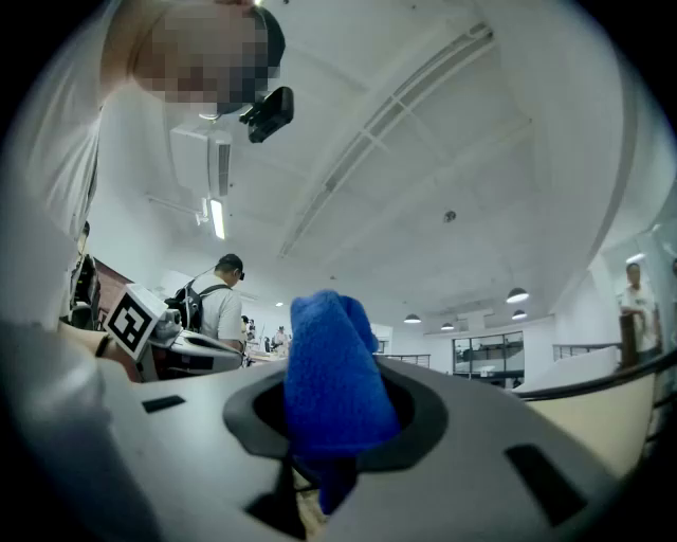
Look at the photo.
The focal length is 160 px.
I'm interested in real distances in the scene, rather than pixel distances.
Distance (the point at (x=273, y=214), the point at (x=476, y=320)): 6.94 m
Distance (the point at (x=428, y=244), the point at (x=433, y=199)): 1.14 m
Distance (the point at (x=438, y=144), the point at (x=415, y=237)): 1.85 m
